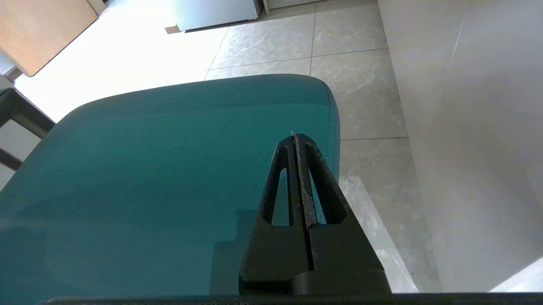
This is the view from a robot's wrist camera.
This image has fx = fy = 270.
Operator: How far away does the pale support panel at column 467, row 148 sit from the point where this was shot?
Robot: 46.7 cm.
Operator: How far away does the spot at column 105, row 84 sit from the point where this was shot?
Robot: 165.1 cm.
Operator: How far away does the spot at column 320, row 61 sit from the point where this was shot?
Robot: 132.6 cm.
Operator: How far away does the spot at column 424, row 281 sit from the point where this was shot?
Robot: 67.2 cm.
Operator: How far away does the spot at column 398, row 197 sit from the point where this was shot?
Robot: 82.4 cm.
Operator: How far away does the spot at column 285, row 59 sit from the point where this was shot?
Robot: 139.9 cm.
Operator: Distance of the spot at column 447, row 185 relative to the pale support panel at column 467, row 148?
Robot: 12.1 cm.
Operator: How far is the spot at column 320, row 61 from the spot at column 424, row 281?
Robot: 102.6 cm.
